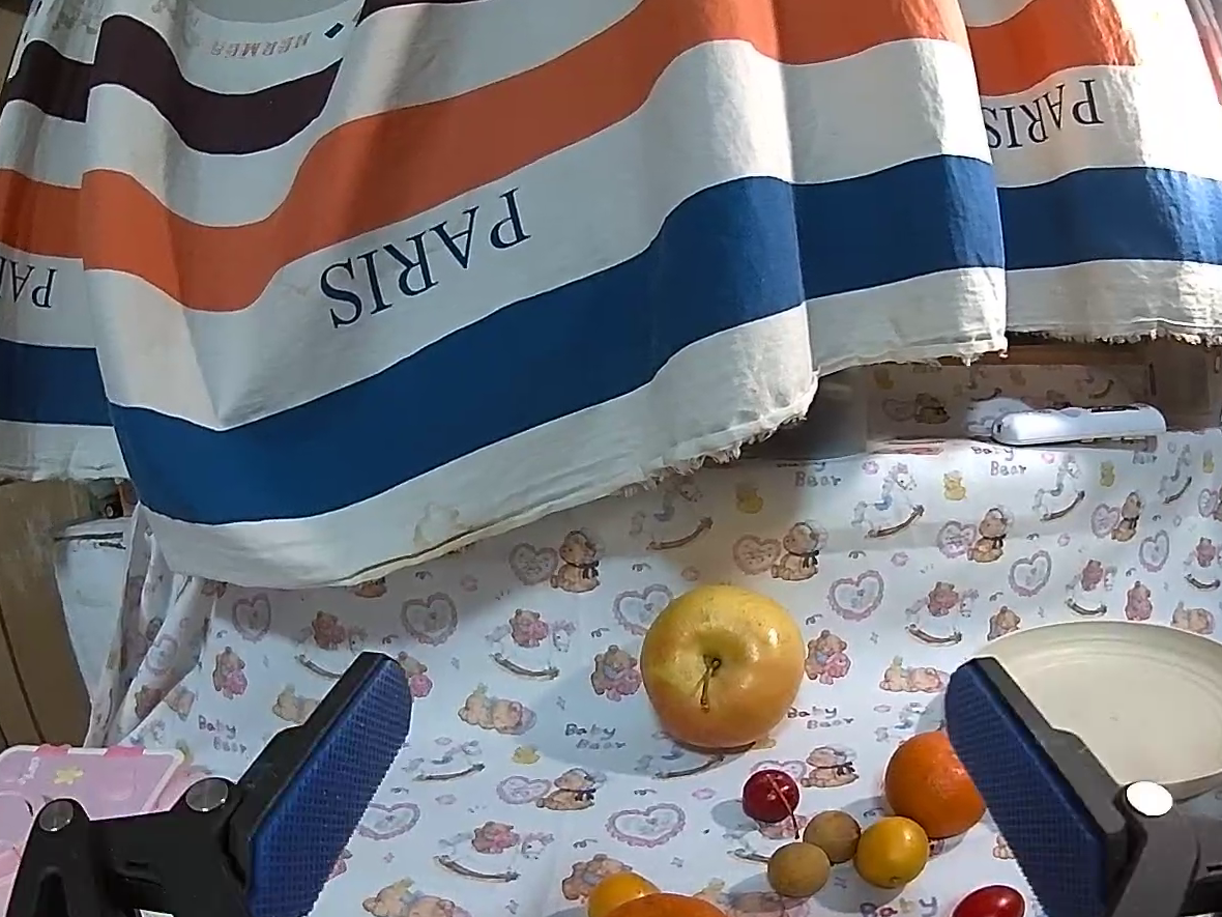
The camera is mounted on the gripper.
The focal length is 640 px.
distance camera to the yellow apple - 0.317 m
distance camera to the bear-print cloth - 0.305 m
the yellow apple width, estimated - 0.084 m
